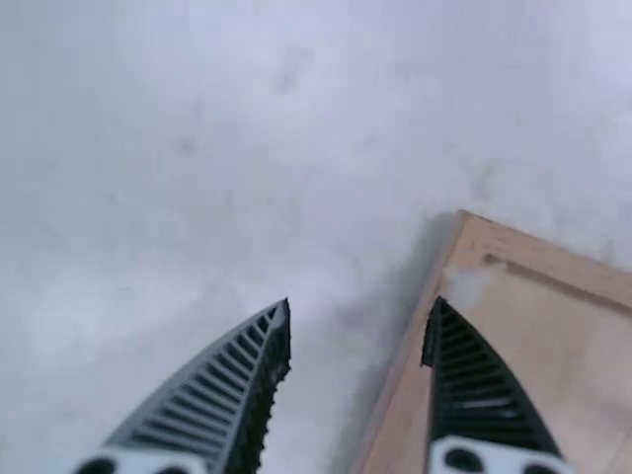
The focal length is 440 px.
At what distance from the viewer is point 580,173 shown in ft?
0.431

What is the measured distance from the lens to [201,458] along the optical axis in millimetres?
76

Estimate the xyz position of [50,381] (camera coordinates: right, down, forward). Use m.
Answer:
(-0.081, 0.043, 0.136)

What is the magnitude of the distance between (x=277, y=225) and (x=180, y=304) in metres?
0.038

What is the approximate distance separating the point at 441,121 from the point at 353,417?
9.5cm

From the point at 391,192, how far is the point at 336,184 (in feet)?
0.054

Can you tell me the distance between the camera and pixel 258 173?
0.416 feet

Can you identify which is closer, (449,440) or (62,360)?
(449,440)

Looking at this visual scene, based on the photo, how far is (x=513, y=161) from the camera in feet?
0.426

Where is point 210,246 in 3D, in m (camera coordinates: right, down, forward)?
(-0.031, 0.002, 0.130)

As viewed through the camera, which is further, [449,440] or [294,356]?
[294,356]

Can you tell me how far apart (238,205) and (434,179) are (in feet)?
0.188

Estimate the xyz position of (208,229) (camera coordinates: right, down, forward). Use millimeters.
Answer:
(-31, -3, 129)

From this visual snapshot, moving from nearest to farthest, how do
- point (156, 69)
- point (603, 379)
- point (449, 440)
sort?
point (449, 440) < point (156, 69) < point (603, 379)

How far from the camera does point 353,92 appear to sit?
124mm

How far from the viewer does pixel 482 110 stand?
0.127 metres

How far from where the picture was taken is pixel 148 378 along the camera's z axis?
137mm

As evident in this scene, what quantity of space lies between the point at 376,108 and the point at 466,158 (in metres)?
0.030

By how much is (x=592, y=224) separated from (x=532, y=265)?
2.4 cm

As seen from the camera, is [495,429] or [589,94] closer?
[495,429]

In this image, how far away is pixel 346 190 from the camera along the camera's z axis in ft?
0.423

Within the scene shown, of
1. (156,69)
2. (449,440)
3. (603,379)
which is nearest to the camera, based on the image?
(449,440)

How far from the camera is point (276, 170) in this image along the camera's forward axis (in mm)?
127
